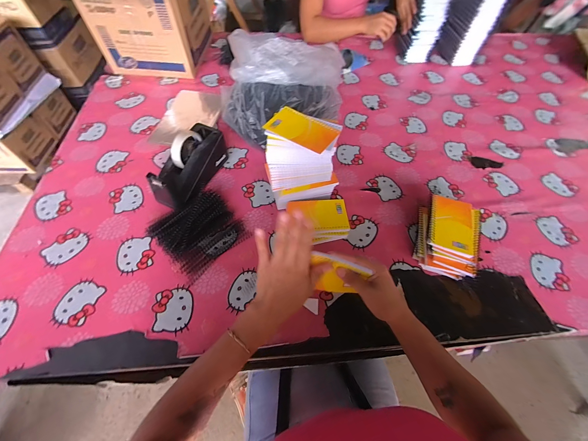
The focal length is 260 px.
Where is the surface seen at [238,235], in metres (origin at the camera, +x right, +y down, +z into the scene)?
(-0.124, 0.034, 0.571)

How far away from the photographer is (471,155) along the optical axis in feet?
2.502

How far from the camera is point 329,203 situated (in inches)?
23.24

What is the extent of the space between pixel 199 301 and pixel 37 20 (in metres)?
2.417

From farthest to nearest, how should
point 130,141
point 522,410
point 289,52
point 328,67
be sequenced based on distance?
point 522,410 > point 130,141 > point 328,67 > point 289,52

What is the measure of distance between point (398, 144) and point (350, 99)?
25.0cm

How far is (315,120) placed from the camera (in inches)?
20.01

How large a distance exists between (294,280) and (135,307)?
32.0cm

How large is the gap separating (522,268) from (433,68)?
871 millimetres

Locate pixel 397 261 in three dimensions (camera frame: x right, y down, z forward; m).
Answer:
(0.227, 0.089, 0.559)

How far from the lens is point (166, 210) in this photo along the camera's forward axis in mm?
606

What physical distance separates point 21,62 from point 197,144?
1.988m

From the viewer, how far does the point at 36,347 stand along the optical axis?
1.446 ft

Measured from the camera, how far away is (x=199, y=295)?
1.640 feet

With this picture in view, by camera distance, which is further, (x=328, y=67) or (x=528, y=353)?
(x=528, y=353)

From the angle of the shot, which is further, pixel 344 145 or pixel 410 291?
pixel 344 145

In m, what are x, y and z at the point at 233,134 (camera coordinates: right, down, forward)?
(-0.181, -0.255, 0.759)

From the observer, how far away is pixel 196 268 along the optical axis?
52.7 cm

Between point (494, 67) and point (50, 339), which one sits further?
point (494, 67)

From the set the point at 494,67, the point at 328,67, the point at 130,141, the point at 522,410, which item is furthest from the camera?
the point at 522,410

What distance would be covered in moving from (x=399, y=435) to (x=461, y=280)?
375 millimetres

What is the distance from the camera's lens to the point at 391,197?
0.651 metres

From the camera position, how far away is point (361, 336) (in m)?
0.475
